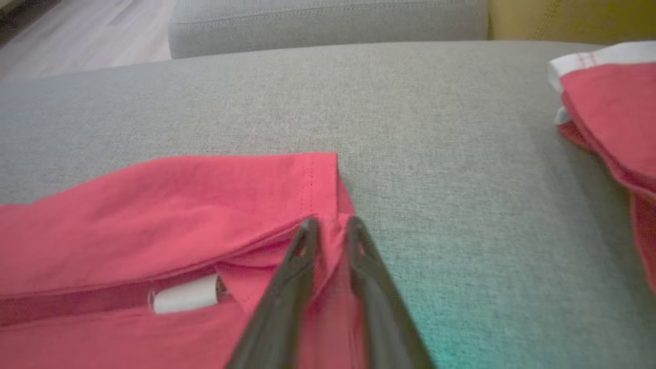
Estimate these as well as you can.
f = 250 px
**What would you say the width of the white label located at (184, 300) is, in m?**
0.012m.

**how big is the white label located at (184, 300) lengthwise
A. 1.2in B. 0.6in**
A

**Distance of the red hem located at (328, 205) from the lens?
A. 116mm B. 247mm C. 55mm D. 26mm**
A

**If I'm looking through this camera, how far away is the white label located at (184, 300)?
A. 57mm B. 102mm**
B

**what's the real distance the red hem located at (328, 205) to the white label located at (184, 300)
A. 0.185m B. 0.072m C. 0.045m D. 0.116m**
B

